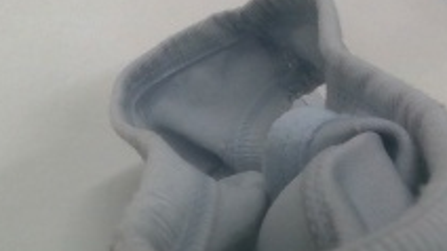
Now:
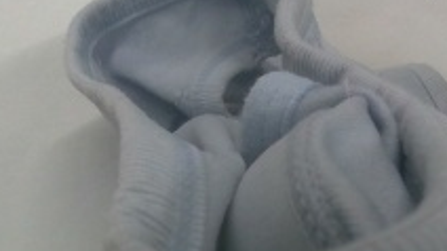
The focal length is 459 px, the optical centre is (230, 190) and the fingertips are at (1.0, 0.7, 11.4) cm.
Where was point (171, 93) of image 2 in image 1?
[216, 146]
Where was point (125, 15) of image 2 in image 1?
[164, 71]
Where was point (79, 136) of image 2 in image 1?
[119, 179]
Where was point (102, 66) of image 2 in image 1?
[144, 117]
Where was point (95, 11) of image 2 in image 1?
[137, 69]
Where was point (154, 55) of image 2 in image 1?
[195, 107]
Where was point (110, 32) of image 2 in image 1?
[152, 87]
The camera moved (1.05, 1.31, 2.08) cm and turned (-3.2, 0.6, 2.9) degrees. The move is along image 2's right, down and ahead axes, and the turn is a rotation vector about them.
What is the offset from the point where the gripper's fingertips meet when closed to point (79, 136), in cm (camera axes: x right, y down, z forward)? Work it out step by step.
In image 1: (119, 179)
Lens distortion: small
With the camera's turn undone = (119, 179) rotated by (3.2, -0.6, -2.9) degrees = (113, 159)
Shift in x = 113 − 79 = 34 px
Pixels from centre = 113 − 230 = -117 px
Depth = (focal length × move right − pixels from centre × move ahead) / shift = (459 × 1.05 − (-117) × 2.08) / 34 = (481.95 − (-243.36)) / 34 = 725.31 / 34 = 21.3 cm
Right of the camera = (x − centre x) × depth / focal length = (79 − 230) × 21.3 / 459 = -7.0 cm
Down from the camera = (y − centre y) × depth / focal length = (136 − 190) × 21.3 / 459 = -2.5 cm
From the fingertips = (right, down, depth) − fingertips = (-7.0, -2.5, 21.3) − (1.0, 0.7, 11.4) = (-8.0, -3.2, 9.9) cm
Would the fingertips close on that exact spot? no
